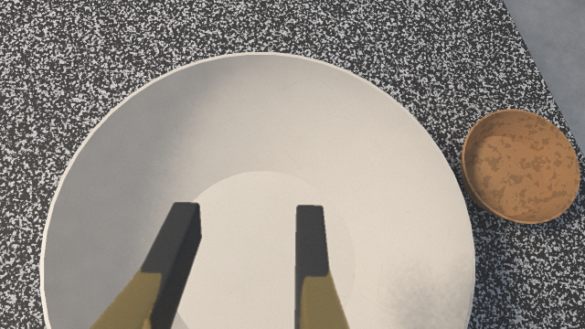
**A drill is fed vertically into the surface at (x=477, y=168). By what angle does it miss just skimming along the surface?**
90 degrees

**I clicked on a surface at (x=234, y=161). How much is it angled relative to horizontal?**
44 degrees

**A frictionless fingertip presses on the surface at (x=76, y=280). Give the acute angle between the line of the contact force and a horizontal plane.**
23 degrees

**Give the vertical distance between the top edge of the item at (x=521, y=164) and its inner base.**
1.9 cm

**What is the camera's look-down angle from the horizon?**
72 degrees

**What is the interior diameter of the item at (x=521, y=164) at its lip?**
5.9 cm

